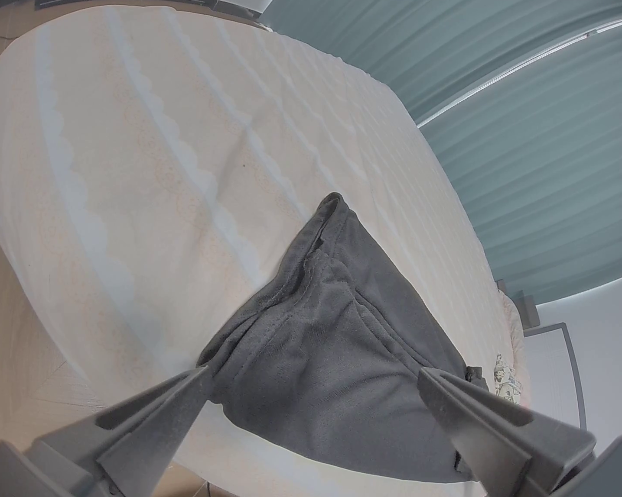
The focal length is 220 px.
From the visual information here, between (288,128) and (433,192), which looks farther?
(433,192)

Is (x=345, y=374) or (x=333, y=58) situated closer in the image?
(x=345, y=374)

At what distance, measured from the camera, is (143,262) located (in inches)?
4.11

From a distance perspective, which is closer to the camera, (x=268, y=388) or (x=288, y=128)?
(x=268, y=388)

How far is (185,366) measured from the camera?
10.0cm

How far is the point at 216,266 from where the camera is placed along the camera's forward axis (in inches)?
5.27

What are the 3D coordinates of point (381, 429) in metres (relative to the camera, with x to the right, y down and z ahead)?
(0.063, 0.161, 0.158)

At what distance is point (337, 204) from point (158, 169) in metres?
0.158

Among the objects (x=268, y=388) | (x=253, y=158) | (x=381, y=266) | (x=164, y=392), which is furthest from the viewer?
(x=381, y=266)

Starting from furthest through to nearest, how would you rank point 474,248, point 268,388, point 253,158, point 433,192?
point 474,248
point 433,192
point 253,158
point 268,388

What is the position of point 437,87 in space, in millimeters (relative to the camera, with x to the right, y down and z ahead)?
(820, -1072, 1179)

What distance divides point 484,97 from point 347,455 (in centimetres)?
179.6

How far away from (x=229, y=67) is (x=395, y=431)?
0.434 meters

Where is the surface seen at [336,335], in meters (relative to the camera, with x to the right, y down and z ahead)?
(0.020, 0.068, 0.167)

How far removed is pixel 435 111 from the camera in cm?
125.8

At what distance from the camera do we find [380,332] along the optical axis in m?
0.197

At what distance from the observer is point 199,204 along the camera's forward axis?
14.0 cm

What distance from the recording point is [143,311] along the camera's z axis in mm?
96

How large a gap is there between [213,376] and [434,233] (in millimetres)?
520

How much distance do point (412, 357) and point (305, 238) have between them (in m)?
0.181

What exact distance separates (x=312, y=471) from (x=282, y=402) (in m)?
0.062

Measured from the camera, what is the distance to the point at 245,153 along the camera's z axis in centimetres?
18.8

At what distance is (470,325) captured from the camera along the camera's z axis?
48.5 centimetres
